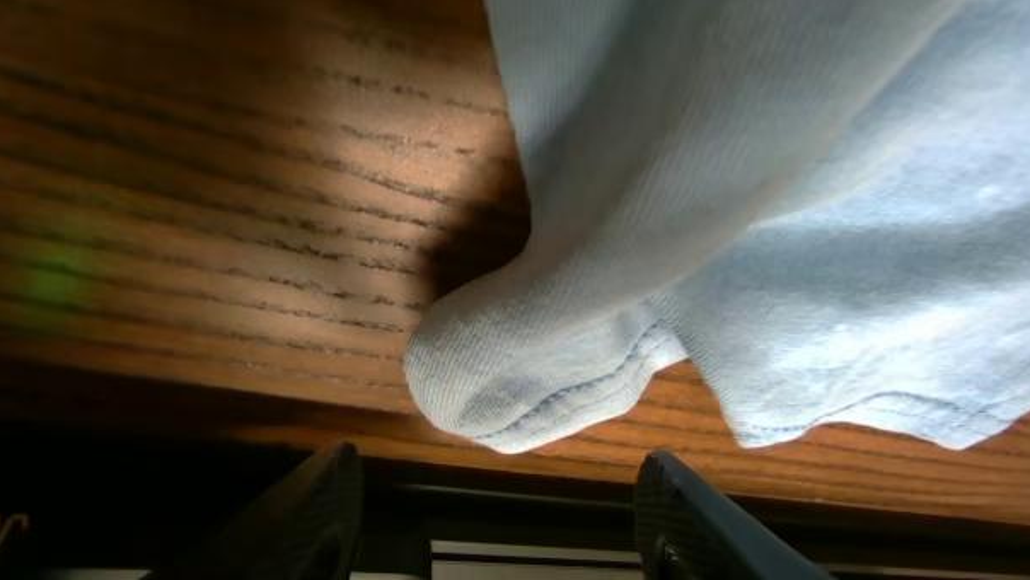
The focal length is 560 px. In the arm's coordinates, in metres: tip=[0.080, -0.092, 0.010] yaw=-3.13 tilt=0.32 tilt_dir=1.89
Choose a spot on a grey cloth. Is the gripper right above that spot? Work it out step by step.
Grey cloth: pixel (844, 220)
Going straight down, the gripper lands at: (487, 355)
Error right in the image ≈ 0.059 m
Error up in the image ≈ 0.034 m
Image right, in the arm's axes = (cos(yaw), sin(yaw)) = (cos(-3.13), sin(-3.13)) = (-1.000, -0.012)
Image up, in the arm's axes = (-sin(yaw), cos(yaw)) = (0.012, -1.000)
Move = error right · image right + error up · image up = 0.059 · (-1.000, -0.012) + 0.034 · (0.012, -1.000) = (-0.059, -0.035) m
Target = tip + move = (0.080, -0.092) + (-0.059, -0.035) = (0.021, -0.127) m
Distance to move = √((-0.059)² + (-0.035)²) = 0.069 m
Lined up (within 0.02 m)? 0.069 ≥ 0.02, so no
